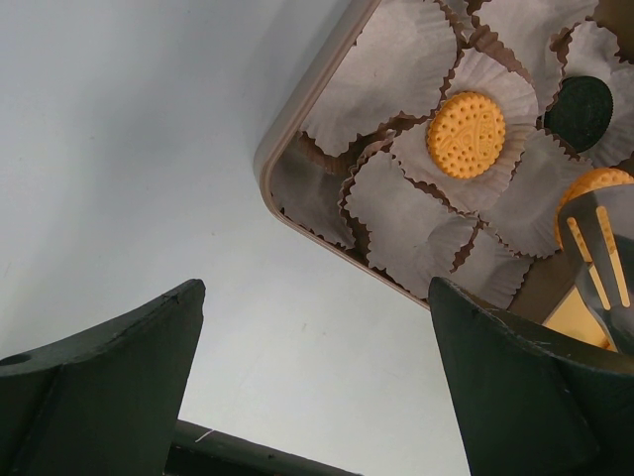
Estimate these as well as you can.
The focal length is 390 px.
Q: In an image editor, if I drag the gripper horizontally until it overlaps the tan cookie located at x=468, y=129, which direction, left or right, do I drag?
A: Right.
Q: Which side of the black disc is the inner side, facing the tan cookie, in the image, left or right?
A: Left.
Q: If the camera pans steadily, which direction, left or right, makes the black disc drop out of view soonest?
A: Left.
